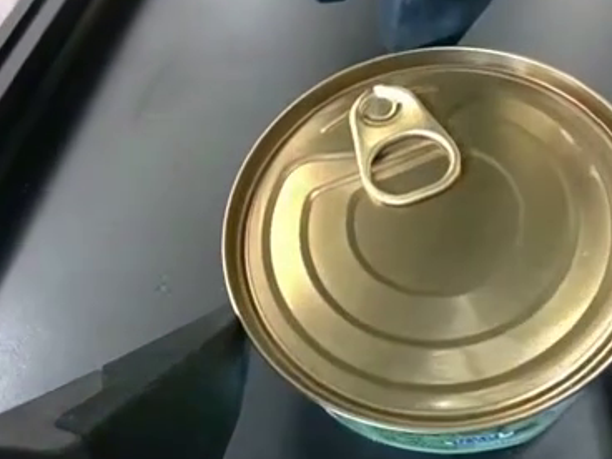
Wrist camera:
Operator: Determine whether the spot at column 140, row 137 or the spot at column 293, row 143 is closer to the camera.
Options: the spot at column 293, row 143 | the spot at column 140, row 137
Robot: the spot at column 293, row 143
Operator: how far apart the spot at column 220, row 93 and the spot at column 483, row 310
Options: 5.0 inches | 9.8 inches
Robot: 5.0 inches
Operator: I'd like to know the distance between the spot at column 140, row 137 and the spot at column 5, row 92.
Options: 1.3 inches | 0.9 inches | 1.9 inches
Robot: 1.9 inches
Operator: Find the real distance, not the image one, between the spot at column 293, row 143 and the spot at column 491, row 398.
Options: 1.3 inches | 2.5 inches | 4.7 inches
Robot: 2.5 inches
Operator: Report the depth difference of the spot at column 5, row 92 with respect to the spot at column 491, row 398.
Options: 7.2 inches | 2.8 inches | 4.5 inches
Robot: 4.5 inches
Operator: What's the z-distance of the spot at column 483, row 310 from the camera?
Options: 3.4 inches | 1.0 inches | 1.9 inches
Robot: 3.4 inches
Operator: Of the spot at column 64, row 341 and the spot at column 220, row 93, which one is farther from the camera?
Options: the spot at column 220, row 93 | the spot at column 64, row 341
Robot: the spot at column 220, row 93
